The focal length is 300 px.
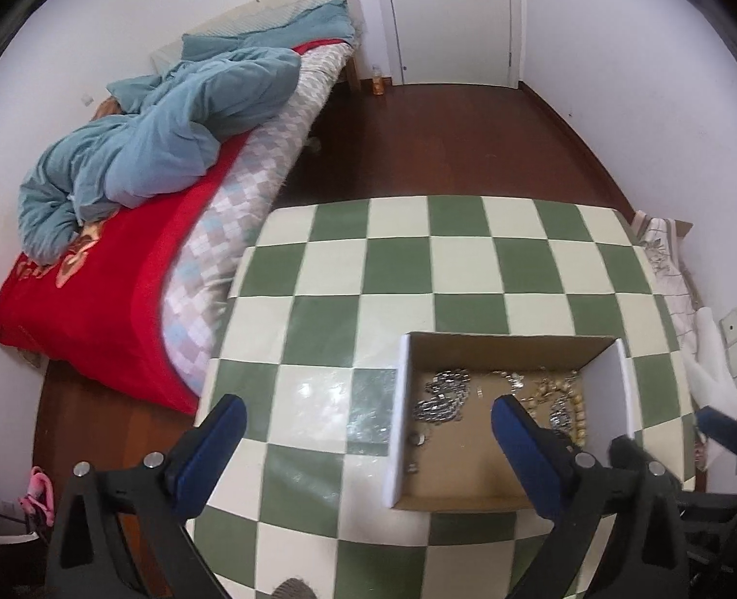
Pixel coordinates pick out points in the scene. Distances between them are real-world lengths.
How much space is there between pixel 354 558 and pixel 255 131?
29.54 inches

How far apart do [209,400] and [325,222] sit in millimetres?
263

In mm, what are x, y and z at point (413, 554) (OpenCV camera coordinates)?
(37, 209, 177)

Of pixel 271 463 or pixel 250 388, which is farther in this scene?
pixel 250 388

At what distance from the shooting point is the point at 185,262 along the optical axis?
0.357 m

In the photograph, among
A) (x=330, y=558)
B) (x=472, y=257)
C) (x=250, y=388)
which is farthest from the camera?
(x=472, y=257)

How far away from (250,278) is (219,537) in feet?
0.997

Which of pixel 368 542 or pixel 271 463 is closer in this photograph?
pixel 368 542

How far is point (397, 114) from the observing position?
147.0cm

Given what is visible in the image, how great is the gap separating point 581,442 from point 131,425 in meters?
1.179

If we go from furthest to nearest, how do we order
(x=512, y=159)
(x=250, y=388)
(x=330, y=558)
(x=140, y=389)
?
(x=512, y=159) → (x=140, y=389) → (x=250, y=388) → (x=330, y=558)

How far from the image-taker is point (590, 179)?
3.375 ft

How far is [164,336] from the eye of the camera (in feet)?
1.055

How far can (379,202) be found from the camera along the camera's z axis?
1.281ft

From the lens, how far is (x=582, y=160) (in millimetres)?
1104

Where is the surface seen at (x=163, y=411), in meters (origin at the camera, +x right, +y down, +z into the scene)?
(-0.657, 0.352, 0.737)

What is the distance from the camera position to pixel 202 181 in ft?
1.430

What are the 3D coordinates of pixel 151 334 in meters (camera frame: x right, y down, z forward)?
(-0.283, 0.043, 0.313)

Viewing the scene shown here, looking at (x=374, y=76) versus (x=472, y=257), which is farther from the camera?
(x=374, y=76)

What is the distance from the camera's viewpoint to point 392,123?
1412mm

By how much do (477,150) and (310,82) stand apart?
2.634 feet

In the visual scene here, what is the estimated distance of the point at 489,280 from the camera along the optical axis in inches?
11.92

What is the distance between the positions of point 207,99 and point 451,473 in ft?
1.910
